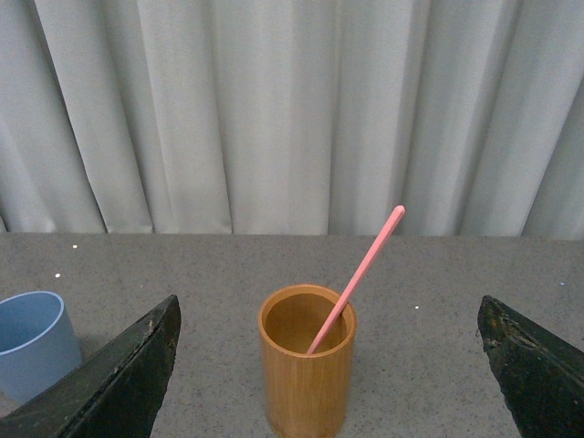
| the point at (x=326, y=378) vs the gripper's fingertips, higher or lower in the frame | lower |
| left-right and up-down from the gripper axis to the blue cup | 23 centimetres to the left / 18 centimetres down |
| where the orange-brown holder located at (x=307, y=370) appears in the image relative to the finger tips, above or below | below |
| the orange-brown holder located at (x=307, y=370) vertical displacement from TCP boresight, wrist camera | 16 centimetres down |
